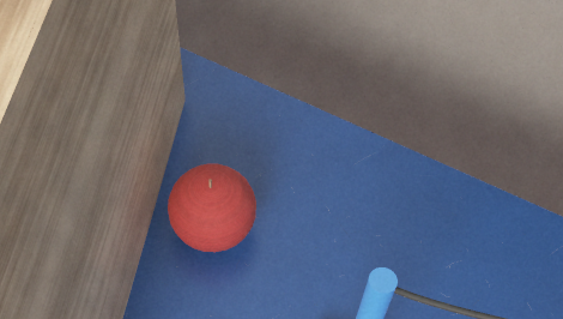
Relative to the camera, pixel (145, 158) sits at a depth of 679 mm.
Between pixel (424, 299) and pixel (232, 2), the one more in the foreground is pixel (424, 299).
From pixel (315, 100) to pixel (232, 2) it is 190 mm.
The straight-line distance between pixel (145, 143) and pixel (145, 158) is 16 mm.
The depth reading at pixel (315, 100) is 1194 mm.
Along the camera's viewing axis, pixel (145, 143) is 670 mm out.
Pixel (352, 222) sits 748 mm from the camera.
